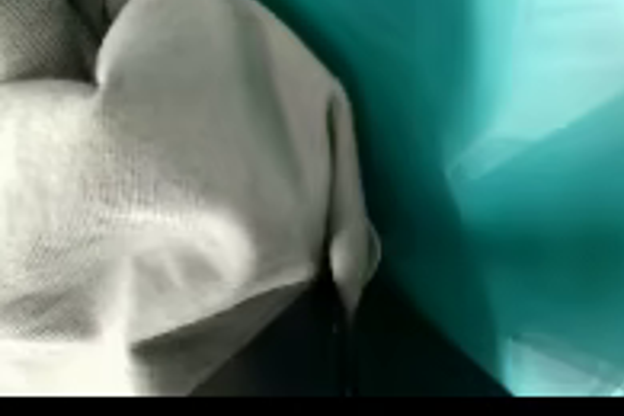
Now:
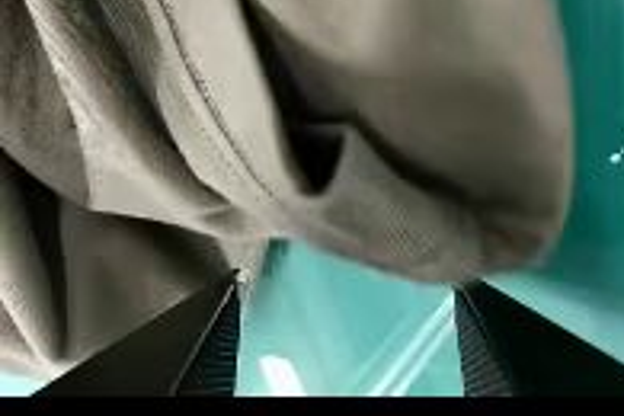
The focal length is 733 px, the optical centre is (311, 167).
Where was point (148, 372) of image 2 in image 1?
on the gripper
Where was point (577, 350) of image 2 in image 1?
on the gripper
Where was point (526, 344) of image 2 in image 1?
on the gripper
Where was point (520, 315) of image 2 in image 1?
on the gripper
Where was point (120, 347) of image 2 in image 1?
on the gripper
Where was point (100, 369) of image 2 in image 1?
on the gripper
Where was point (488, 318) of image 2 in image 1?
on the gripper
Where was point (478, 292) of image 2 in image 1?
on the gripper
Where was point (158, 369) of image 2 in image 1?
on the gripper
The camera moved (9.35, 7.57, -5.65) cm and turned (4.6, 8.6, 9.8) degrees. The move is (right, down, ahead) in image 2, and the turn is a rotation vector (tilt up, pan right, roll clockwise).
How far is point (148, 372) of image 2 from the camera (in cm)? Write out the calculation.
Match in image 1: it moves with the camera, so can't triangulate
Depth ≈ 13.7 cm
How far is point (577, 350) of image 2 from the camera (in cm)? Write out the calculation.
Match in image 1: it moves with the camera, so can't triangulate
Depth ≈ 14.1 cm
